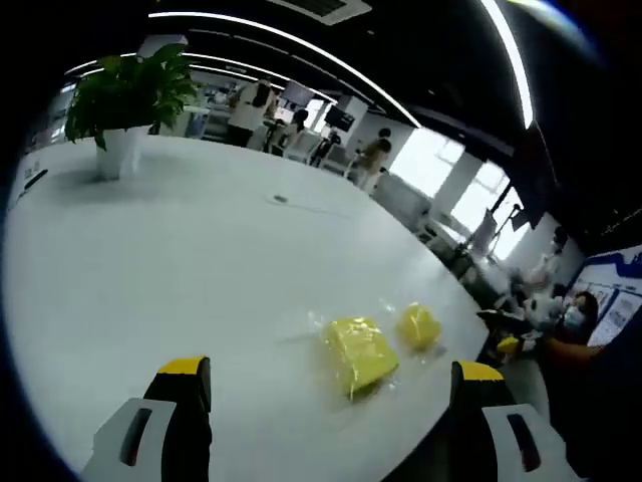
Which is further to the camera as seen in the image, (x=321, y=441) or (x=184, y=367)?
(x=321, y=441)

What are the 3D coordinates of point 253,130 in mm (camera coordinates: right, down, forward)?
(-963, -1617, 2095)

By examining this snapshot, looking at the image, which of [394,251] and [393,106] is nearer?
[394,251]

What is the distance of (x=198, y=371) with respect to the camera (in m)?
0.078

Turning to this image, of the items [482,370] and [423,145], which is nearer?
[482,370]

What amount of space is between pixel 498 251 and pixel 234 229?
15.340ft

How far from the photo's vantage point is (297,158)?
257.4cm

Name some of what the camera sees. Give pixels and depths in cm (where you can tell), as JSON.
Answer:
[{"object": "large white bench", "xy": [200, 261], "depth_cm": 25.4}, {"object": "potted green plant", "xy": [127, 96]}]

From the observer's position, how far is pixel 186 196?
0.347 m

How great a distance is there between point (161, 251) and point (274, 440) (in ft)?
0.887

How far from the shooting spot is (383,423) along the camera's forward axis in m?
0.195

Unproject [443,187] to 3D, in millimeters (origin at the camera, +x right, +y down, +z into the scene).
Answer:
(2663, -1795, 4341)

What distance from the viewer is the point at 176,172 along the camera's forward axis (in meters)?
0.398

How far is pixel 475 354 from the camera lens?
16.29 inches

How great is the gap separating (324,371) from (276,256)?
0.202m

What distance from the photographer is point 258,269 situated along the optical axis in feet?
0.992

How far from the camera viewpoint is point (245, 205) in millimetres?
434

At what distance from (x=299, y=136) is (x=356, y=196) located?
1.911 metres
